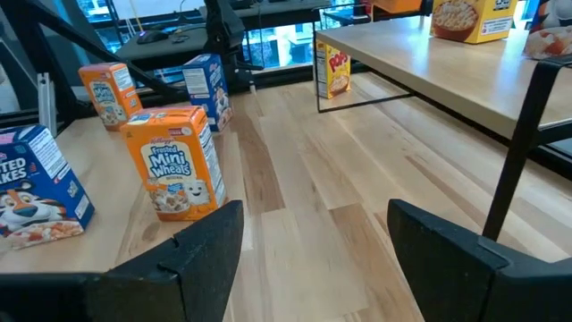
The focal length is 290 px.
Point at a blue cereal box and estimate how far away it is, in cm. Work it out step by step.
Location: (46, 208)
Opposite edges: (46, 129), (46, 241)
Size in the image = 241 - 129 = 112 px
Physical size ≈ 12.5 cm
Depth = focal length * physical size / size in the image = 290 * 12.5 / 112 = 32.4 cm
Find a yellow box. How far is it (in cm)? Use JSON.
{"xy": [332, 59], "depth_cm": 57.0}
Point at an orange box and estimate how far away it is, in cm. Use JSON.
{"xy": [167, 137], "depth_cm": 27.9}
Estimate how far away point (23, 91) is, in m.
1.34
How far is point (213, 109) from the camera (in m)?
0.51
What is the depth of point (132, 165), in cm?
45.5
